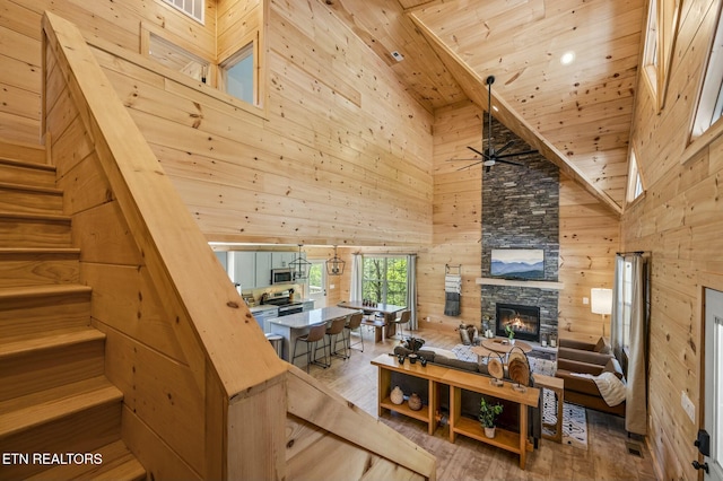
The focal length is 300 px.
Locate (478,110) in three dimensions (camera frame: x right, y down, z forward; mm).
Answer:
(3130, -3493, 8141)

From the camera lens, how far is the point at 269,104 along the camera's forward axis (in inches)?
149

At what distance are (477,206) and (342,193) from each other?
4777mm

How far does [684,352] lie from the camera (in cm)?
241

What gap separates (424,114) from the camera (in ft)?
26.2

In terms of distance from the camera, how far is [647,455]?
143 inches

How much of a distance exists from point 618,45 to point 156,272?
5.54m

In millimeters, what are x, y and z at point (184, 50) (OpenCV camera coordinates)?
(-2519, -2712, 4332)

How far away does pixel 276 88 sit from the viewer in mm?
3879

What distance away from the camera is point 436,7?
4609mm

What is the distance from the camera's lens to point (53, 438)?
91cm

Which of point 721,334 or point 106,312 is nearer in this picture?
point 106,312

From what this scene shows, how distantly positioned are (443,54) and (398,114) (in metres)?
1.39

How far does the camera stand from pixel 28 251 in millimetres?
1247

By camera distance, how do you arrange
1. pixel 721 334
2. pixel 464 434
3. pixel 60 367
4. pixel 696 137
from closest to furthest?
1. pixel 60 367
2. pixel 721 334
3. pixel 696 137
4. pixel 464 434

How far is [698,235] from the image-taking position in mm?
2178

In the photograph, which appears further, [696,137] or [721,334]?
[696,137]

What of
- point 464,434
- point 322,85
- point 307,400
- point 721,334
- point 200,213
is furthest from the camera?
point 322,85

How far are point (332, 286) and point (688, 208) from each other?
371 inches

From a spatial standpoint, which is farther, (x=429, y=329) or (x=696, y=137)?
(x=429, y=329)

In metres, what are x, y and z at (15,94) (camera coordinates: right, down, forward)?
(-3.00, -1.27, 2.63)

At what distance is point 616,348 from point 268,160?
6.50 m

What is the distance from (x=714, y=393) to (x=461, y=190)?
6846 mm
